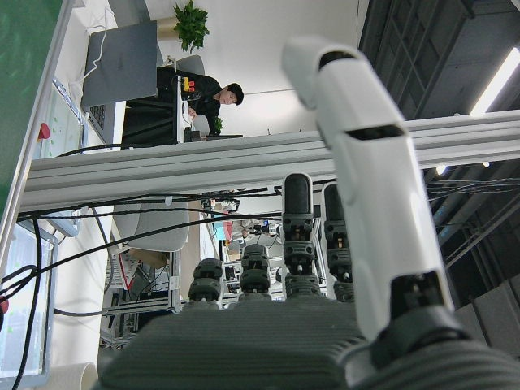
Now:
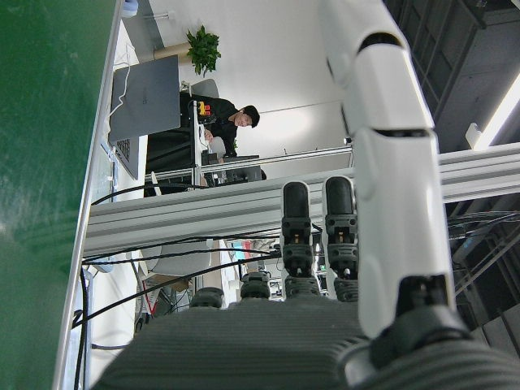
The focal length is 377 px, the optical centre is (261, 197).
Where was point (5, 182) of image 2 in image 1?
out of view
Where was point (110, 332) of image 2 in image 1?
[76, 300]
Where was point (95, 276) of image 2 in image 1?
[61, 242]
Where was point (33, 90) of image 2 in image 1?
out of view
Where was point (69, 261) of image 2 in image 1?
[4, 199]
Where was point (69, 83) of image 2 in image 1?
[12, 15]
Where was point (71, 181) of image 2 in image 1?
[11, 118]
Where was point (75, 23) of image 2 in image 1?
out of view
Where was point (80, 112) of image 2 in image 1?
[26, 49]
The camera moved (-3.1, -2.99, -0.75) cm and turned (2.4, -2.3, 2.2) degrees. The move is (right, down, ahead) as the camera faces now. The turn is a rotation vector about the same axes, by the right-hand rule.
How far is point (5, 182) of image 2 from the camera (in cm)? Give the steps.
Match in image 1: out of view, so can't triangulate
Estimated depth ~ 23.2 cm
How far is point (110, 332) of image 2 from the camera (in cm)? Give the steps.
Match in image 1: (76, 300)
Lens distortion: small
Without the rotation = (76, 300) rotated by (-2.4, 2.3, -2.2) degrees = (97, 322)
Parallax in x = 97 - 110 = -13 px
Pixels from centre = 97 - 261 = -164 px
Depth = (focal length * move right - pixels from centre * move ahead) / parallax = (377 * (-3.1) - (-164) * (-0.75)) / (-13) = (-1168.7 - 123) / (-13) = -1291.7 / (-13) = 99.4 cm
